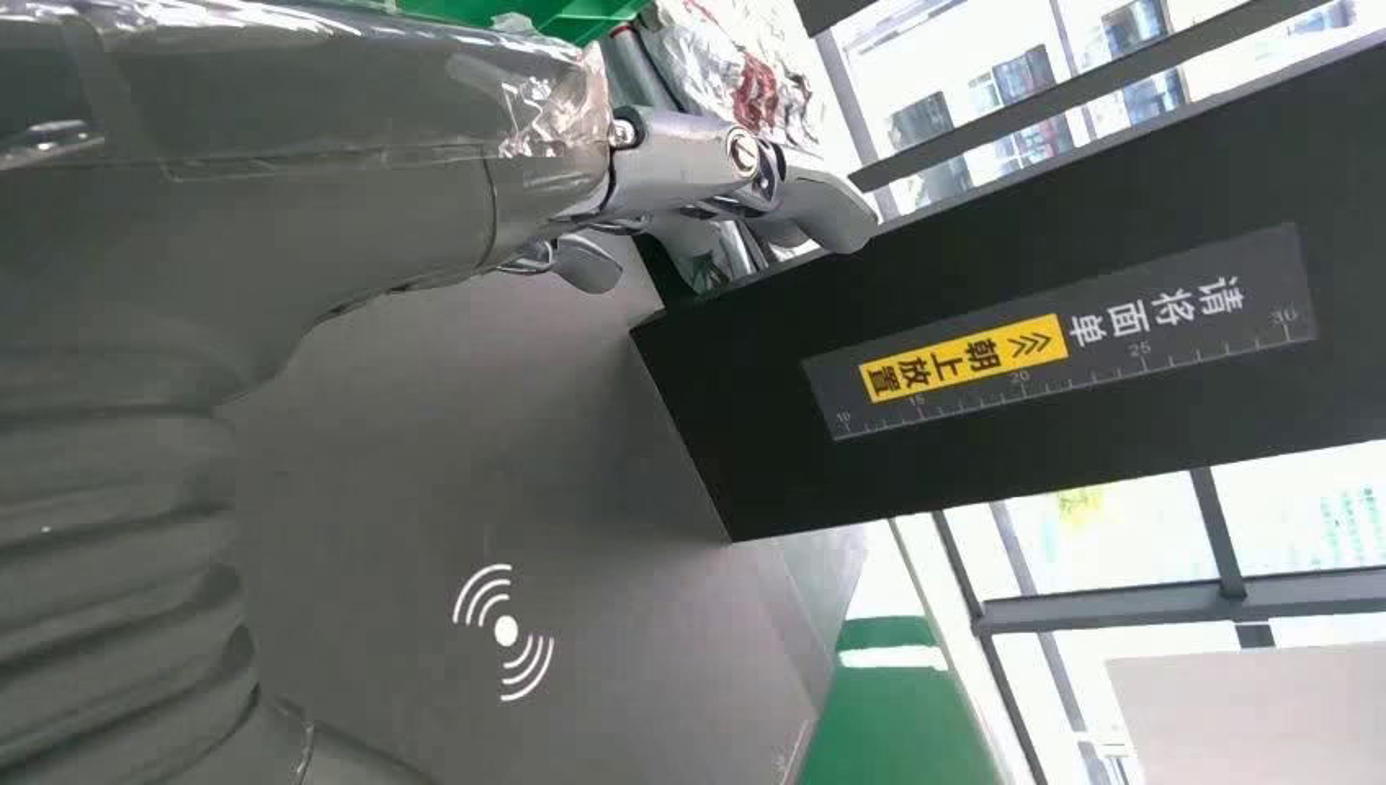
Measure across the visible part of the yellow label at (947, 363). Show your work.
Actual size ≈ 9.6 cm
Endpoints: (865, 384), (1063, 335)
Apparent size = √((1063 - 865)² + (384 - 335)²) = 204 px
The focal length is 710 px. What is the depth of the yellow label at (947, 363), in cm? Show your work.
Depth = focal length × actual size / apparent size = 710 × 9.6 / 204 = 33.4 cm
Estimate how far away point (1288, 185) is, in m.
0.265
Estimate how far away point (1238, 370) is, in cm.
29.6
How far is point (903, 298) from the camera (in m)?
0.343
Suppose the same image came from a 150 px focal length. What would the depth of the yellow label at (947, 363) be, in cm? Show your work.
Depth = focal length × actual size / apparent size = 150 × 9.6 / 204 = 7.1 cm
